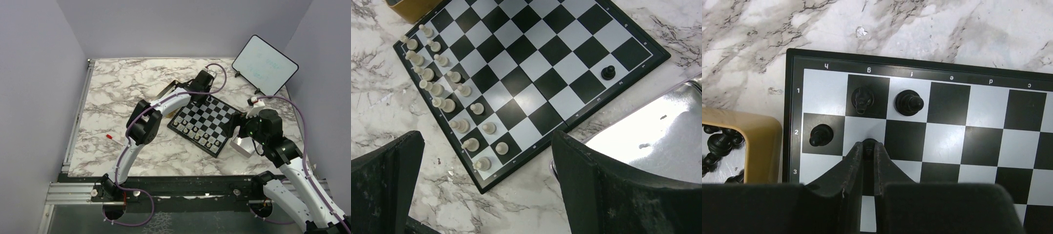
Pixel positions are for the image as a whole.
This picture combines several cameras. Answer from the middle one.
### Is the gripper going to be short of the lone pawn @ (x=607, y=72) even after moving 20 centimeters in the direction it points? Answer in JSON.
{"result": false}

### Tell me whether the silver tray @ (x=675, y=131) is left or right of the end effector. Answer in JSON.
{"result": "right"}

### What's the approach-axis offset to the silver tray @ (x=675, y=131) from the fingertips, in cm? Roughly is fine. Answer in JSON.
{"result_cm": 6}

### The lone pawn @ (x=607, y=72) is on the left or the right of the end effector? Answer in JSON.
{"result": "right"}

